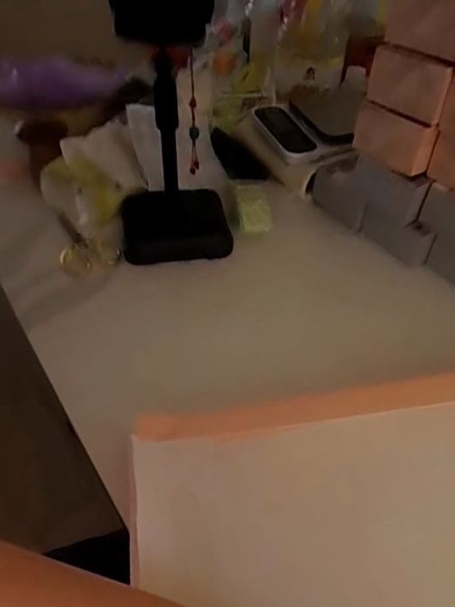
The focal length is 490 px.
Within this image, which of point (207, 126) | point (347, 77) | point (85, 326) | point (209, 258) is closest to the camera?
point (85, 326)

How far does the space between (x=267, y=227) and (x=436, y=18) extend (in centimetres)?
24.4

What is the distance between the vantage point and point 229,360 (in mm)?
512

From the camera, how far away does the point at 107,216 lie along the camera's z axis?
2.004 feet

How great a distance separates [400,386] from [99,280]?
324mm

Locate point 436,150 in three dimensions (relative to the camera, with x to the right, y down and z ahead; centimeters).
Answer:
(20.1, -14.6, 47.4)

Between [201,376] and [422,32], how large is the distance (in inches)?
14.70

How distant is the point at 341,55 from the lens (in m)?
0.686

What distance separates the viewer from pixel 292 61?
2.409 ft

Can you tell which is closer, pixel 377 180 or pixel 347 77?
pixel 377 180

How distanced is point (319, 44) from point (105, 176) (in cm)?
36.4

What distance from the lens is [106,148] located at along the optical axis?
58.0cm

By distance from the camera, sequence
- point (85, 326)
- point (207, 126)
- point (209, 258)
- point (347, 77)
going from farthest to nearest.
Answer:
point (347, 77) → point (207, 126) → point (209, 258) → point (85, 326)

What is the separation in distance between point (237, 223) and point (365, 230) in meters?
0.154

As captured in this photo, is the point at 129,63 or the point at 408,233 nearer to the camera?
the point at 408,233

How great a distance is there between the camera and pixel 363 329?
0.514 meters

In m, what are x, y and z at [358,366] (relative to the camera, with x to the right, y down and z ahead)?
(0.136, 0.066, 0.502)

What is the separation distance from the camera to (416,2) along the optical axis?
1.378 ft

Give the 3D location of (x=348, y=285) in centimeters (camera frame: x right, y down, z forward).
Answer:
(13.4, -1.9, 54.0)

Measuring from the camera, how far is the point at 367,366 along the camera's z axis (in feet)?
1.641

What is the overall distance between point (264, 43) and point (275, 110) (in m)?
0.147

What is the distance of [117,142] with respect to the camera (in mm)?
581
